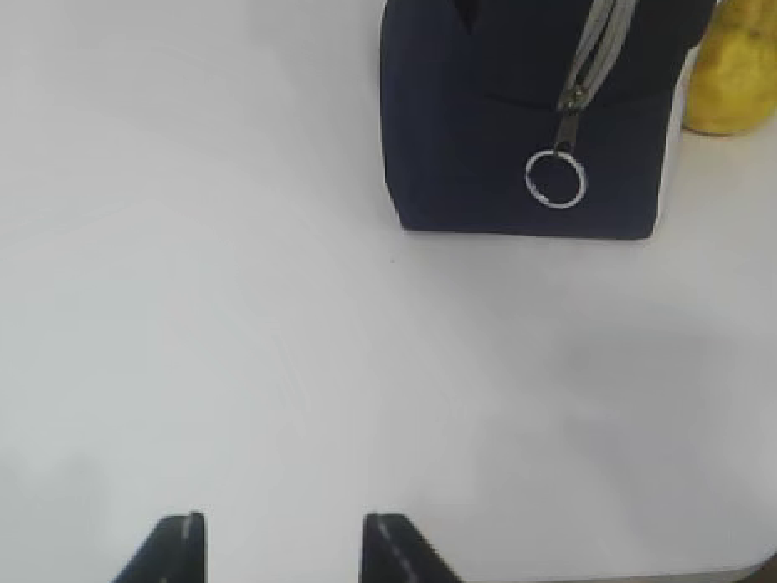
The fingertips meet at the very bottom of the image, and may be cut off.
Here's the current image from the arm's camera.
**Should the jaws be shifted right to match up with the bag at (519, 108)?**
yes

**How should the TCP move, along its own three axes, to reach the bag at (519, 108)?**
right 109 millimetres; up 43 millimetres; forward 286 millimetres

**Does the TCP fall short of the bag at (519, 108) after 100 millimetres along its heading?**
yes

